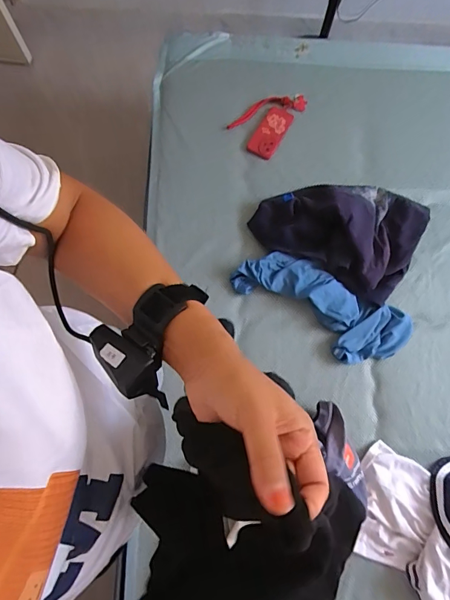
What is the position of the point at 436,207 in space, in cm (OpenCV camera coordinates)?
(59.4, -26.0, 108.9)

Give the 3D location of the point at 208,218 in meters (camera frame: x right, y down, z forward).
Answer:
(-0.044, -0.225, 1.074)

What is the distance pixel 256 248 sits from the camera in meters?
1.021

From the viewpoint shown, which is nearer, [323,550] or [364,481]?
[323,550]

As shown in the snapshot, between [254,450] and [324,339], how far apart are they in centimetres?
76.9

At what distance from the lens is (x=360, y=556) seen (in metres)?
0.857

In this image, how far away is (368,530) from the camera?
2.812 feet

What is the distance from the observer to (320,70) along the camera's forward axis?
1190mm

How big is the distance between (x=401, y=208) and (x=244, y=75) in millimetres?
593

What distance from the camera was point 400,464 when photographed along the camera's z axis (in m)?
0.903

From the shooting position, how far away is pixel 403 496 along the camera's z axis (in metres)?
0.869

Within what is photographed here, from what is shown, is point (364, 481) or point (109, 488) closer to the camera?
point (109, 488)

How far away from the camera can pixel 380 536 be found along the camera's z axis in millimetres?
855

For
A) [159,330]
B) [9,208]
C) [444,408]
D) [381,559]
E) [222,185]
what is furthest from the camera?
[222,185]

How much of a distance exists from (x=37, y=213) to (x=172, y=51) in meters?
1.125

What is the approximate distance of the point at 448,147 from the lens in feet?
3.661

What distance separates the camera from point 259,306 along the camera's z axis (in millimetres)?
1000

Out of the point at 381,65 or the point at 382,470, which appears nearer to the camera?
the point at 382,470

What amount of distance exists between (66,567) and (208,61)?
1268 millimetres

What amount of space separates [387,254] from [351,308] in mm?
166

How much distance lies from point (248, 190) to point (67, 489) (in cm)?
95.6

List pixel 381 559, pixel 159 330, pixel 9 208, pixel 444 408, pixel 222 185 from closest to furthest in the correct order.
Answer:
1. pixel 9 208
2. pixel 159 330
3. pixel 381 559
4. pixel 444 408
5. pixel 222 185

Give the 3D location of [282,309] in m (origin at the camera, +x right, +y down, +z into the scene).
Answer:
(0.148, 0.026, 0.995)
